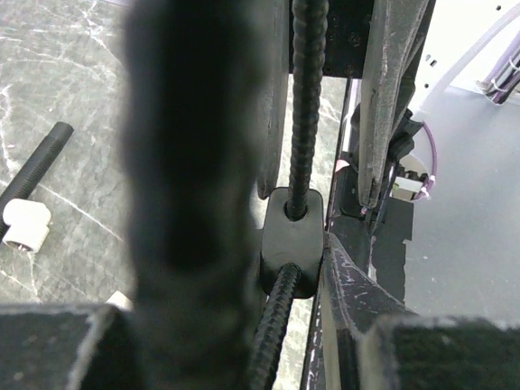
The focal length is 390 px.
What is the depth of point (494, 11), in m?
0.43
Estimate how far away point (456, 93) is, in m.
0.77
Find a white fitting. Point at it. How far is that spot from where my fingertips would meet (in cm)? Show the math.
Where the fingertips would meet: pixel (296, 240), depth: about 14.9 cm
White fitting: pixel (24, 214), depth: about 45.6 cm
Forward = object depth - fingertip depth = 45.6 - 14.9 = 30.7 cm
Right of the fingertips: about -33.4 cm
Down from the fingertips: about 0.6 cm
Distance = sqrt(forward^2 + right^2 + down^2) = sqrt(30.7^2 + (-33.4)^2 + 0.6^2) = 45.4 cm
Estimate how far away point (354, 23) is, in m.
0.17
